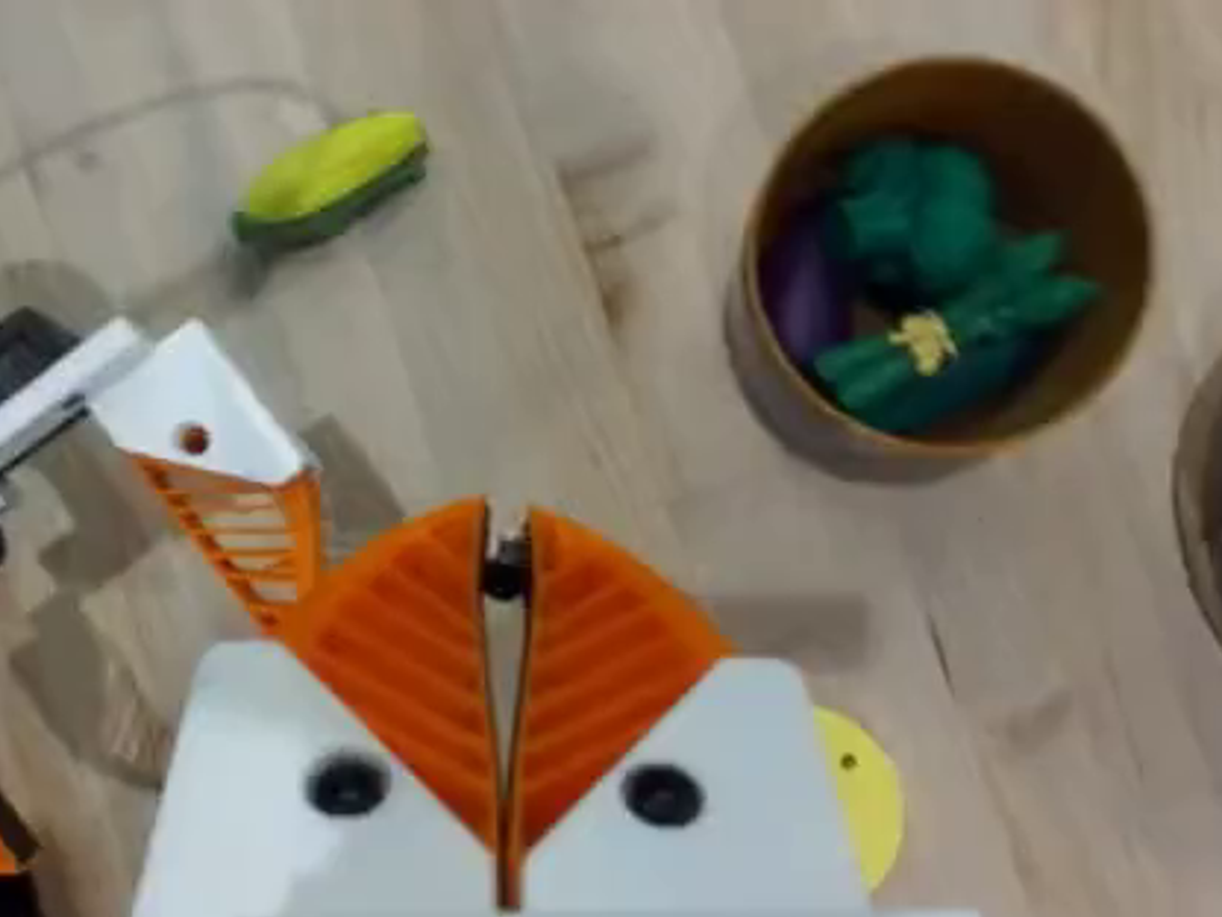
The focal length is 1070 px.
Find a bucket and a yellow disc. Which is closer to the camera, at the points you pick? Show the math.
Bucket: pixel (979, 104), depth ~ 39.4 cm
Yellow disc: pixel (868, 789), depth ~ 44.3 cm
Compare the depths: 39.4 < 44.3
Answer: bucket
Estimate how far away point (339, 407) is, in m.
0.483
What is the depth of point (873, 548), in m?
0.466
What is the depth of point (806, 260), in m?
0.428
